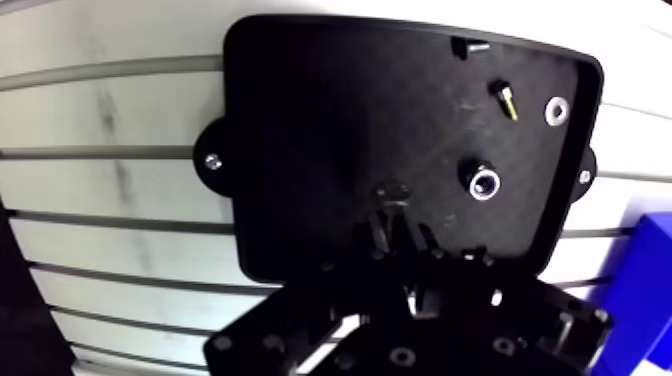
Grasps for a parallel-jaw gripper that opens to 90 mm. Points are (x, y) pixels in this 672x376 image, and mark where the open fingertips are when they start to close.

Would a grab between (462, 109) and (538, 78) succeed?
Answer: Yes

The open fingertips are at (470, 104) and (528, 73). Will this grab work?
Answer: Yes

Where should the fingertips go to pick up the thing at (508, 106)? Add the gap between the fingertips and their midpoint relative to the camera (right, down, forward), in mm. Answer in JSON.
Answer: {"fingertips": [[460, 116], [541, 73]], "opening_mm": 54, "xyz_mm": [95, -51, 181]}

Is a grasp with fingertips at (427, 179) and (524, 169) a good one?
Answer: Yes

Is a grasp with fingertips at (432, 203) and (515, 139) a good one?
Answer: Yes

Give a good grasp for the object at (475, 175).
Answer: [[449, 199], [506, 154]]

